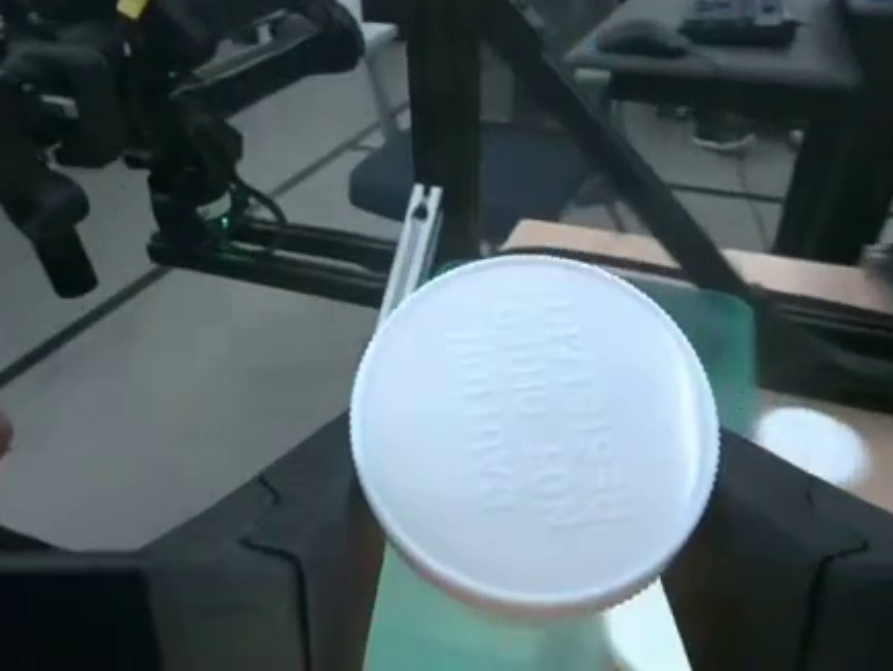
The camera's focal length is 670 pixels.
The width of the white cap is 4.2 centimetres.
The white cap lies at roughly 7.6 centimetres from the camera.
